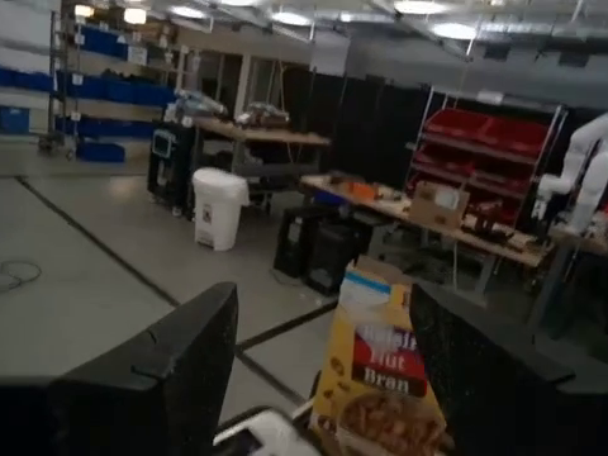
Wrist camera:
(1) From pixel (44, 309), how far is pixel (119, 60) (meters)?
Solution: 3.95
(2) Check whether the distance from the camera to pixel (290, 393) exceeds 3 m. (yes/no)
Solution: no
(3) Give the 3D distance separating pixel (290, 393) and pixel (264, 70). (Unit: meters)
Solution: 4.46
(4) Tell me the distance from the viewpoint to pixel (119, 60). (Unit: meters)
Solution: 5.14
(5) distance camera pixel (183, 188)
(Unit: meters)
Solution: 4.12
(6) Give me the depth of pixel (264, 70). (Unit: meters)
Solution: 5.40
